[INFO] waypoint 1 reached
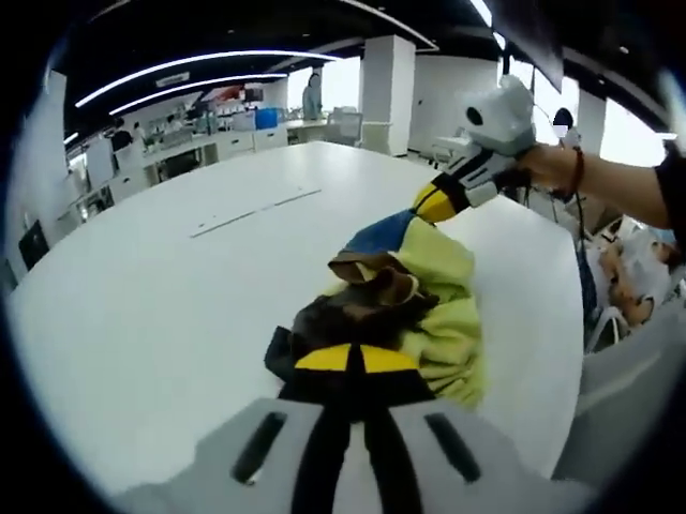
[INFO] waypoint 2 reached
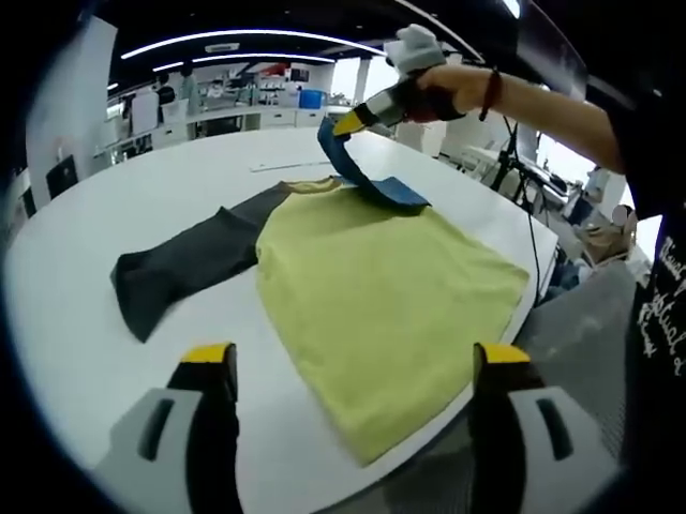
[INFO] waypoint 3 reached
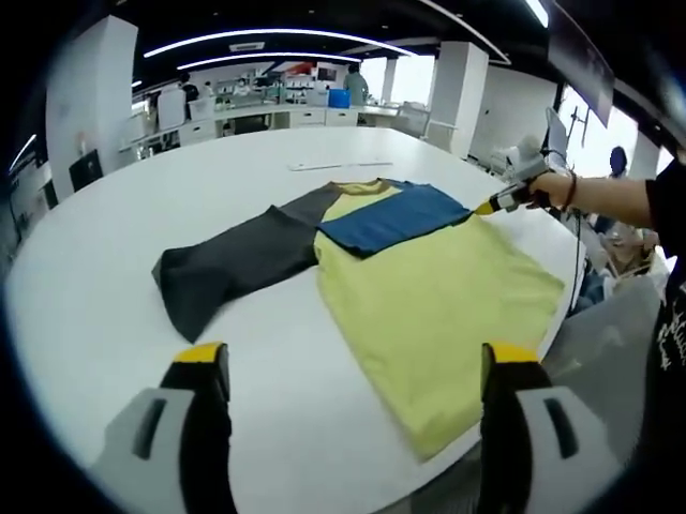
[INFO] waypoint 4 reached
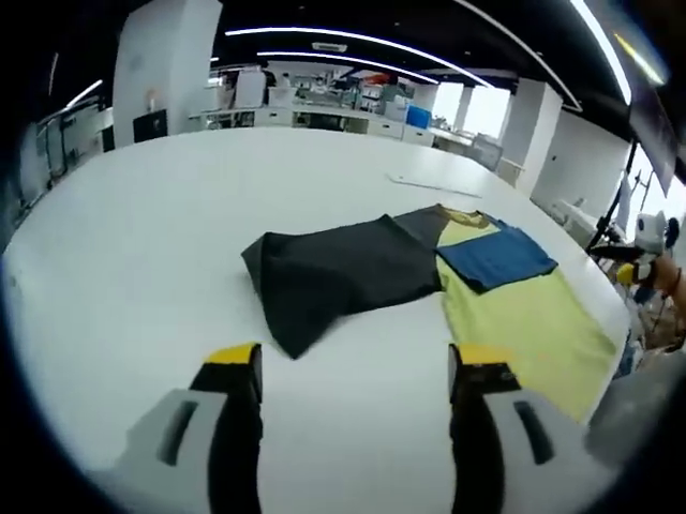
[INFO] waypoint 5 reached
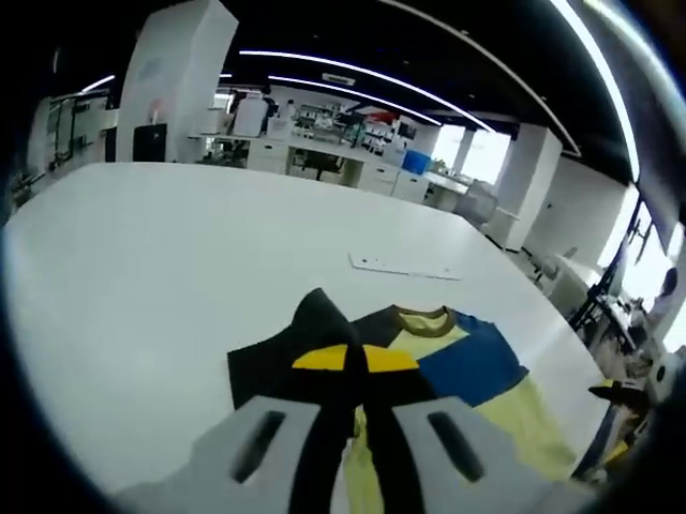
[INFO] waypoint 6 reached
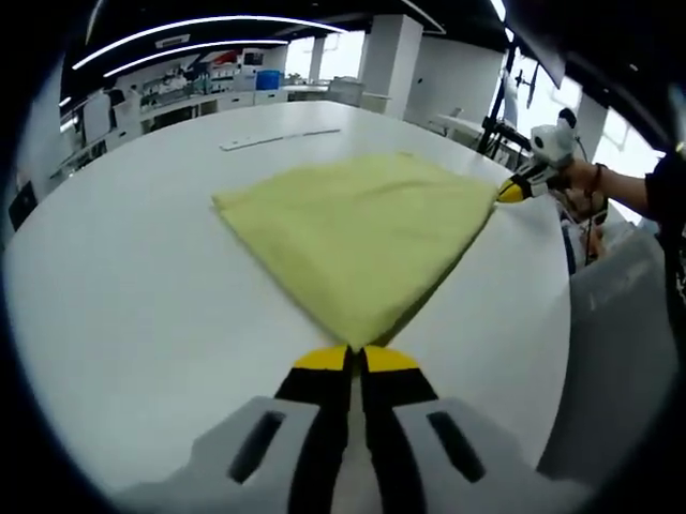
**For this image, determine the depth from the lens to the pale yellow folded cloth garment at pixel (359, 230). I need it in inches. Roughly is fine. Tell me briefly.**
Roughly 8 inches from the viewpoint.

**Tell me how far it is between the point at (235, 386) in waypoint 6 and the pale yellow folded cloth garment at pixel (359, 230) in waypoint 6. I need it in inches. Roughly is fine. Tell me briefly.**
approx 6 inches

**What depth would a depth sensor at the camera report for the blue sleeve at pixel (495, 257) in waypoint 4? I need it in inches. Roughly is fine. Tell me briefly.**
12 inches.

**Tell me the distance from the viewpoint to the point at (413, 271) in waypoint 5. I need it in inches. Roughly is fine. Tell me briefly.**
About 20 inches from the camera.

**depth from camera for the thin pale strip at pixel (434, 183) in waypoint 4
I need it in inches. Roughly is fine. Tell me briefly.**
21 inches from the camera.

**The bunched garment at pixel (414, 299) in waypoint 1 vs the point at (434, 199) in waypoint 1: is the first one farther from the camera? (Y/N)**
N.

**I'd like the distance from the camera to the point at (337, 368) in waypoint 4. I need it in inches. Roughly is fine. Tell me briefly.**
The point at (337, 368) in waypoint 4 sits about 6 inches away.

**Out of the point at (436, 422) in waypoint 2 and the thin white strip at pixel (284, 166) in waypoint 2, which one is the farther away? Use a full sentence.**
The thin white strip at pixel (284, 166) in waypoint 2 is deeper.

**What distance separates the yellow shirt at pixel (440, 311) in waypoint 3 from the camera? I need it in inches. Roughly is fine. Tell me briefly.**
About 9 inches from the camera.

